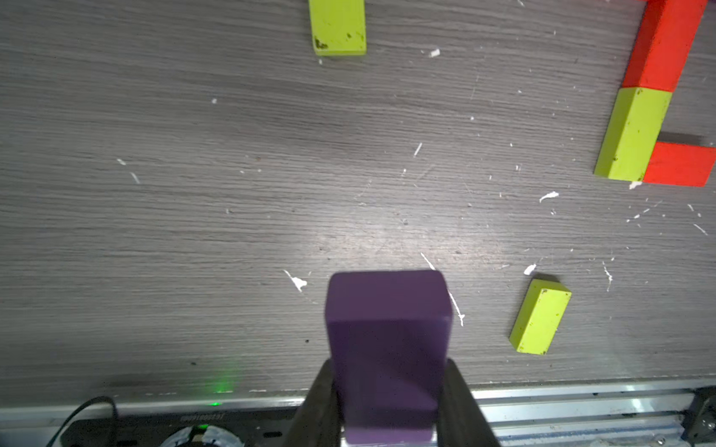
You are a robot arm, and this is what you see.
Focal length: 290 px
Quick one: depth of the spot at (677,234)? Roughly is fine. 22 centimetres
Answer this for the image: the spot at (218,16) closer to the camera than the spot at (178,282)? Return a boolean. true
Report the depth value at the spot at (278,257). Roughly is fine. 22 centimetres
What's the distance to the spot at (557,171) from the camera position? Roughly is fine. 20 centimetres
Which is at a greater distance from the camera, the spot at (460,62) or the spot at (104,396)? the spot at (104,396)
Estimate, in the real 3D scene, the distance from the spot at (278,257) to the spot at (460,62). Roughly is fine. 18 centimetres
